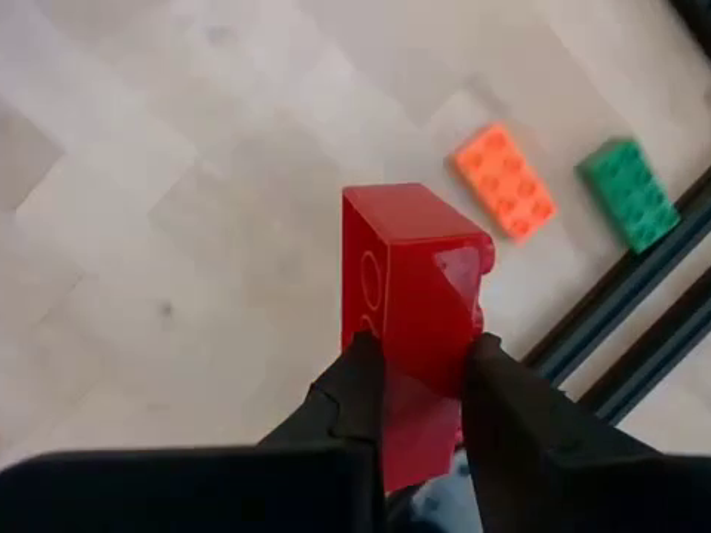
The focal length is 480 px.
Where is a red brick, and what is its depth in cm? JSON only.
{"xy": [406, 302], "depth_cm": 9.2}
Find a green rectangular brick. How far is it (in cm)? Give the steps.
Location: (627, 193)
Opposite edges: (601, 147), (658, 240)
Size in pixels = √((658 − 601)² + (240 − 147)²) = 109 px
True size ≈ 6.7 cm
Distance from the camera = focal length × true size / size in pixels = 480 × 6.7 / 109 = 29.5 cm
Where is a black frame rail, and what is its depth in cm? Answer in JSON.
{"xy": [665, 320], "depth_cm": 31.4}
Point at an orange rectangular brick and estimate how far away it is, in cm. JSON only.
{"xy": [504, 181], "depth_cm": 26.9}
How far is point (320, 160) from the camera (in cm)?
27.0
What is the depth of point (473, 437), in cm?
8.8
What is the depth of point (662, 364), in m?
0.311
